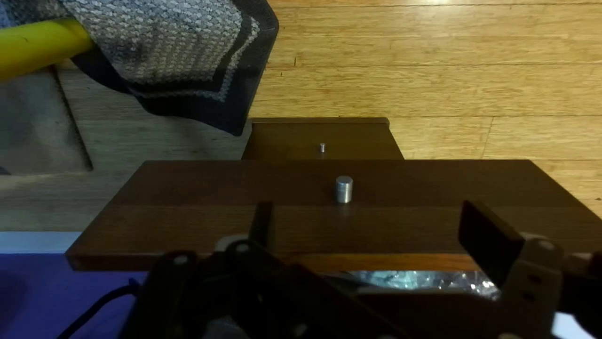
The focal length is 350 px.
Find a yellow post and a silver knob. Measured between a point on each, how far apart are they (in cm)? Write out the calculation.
Yellow post: at (40, 44), depth ≈ 56.7 cm
Silver knob: at (344, 189), depth ≈ 24.5 cm
Gap across the image ≈ 51.1 cm
Depth gap = 56.7 - 24.5 = 32.2 cm
Straight-line distance = √(gap across the image² + depth gap²) = √(51.1² + 32.2²) = 60.4 cm
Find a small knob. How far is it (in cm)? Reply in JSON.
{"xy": [322, 147], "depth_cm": 74.0}
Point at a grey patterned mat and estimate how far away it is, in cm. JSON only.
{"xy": [174, 52], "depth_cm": 74.8}
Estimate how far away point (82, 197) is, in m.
1.082
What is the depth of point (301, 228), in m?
0.226
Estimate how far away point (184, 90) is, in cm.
82.6
